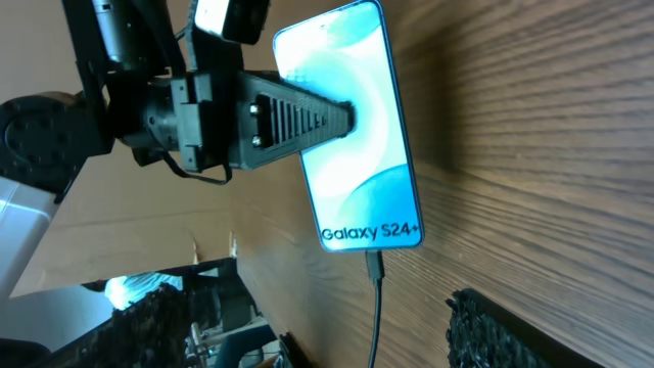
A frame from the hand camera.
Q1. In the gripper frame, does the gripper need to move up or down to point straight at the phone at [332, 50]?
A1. up

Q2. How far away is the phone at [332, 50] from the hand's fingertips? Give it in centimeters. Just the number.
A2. 16.2

